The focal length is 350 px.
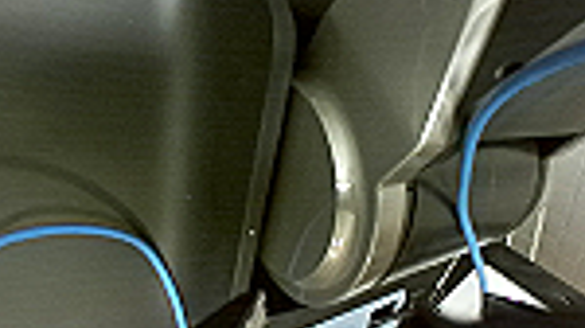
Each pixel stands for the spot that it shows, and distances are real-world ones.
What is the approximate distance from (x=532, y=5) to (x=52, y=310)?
22.9 centimetres

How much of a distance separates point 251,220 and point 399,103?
9.3 centimetres

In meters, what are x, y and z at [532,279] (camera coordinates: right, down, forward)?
(0.500, 0.240, 0.705)

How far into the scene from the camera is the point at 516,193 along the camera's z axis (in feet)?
0.626

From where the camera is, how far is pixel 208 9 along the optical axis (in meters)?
0.155

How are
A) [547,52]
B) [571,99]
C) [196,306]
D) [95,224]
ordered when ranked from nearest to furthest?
[547,52]
[571,99]
[95,224]
[196,306]

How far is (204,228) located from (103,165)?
0.058 metres

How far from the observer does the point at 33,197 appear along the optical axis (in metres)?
0.151

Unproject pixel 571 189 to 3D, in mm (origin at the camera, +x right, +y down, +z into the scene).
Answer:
(912, 83, 1107)

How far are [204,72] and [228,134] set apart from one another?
30mm

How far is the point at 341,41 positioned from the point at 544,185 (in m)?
0.160

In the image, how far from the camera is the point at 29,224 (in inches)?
6.06

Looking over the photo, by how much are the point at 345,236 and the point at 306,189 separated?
28 mm

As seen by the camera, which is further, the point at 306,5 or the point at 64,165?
the point at 306,5

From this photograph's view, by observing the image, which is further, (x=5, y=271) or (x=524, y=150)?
(x=524, y=150)

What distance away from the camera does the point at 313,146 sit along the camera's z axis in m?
0.147

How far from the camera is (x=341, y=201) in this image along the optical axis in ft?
0.447

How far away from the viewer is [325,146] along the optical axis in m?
0.142

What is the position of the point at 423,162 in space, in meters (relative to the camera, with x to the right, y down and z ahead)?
(0.047, -0.001, 0.124)

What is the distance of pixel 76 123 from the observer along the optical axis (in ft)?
0.498

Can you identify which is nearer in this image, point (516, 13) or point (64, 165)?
point (516, 13)

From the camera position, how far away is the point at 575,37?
9.7 cm

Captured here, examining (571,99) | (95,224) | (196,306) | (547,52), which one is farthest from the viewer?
(196,306)
